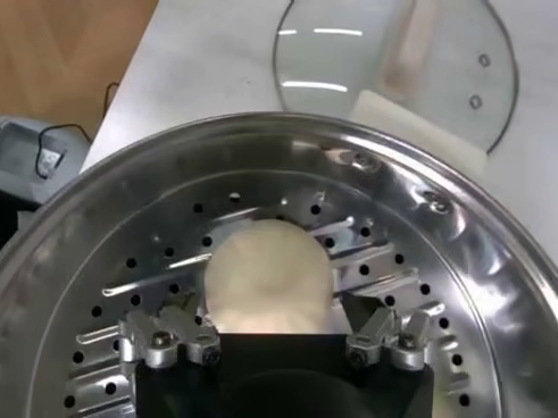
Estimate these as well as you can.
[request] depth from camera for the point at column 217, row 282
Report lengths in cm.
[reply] 21.3 centimetres.
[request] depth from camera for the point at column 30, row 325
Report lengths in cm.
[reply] 19.6 centimetres.
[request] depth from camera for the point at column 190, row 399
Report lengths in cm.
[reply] 12.5 centimetres.
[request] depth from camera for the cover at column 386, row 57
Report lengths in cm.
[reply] 42.2 centimetres.
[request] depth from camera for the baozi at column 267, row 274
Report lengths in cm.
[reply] 19.9 centimetres.
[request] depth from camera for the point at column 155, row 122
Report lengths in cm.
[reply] 41.4 centimetres.
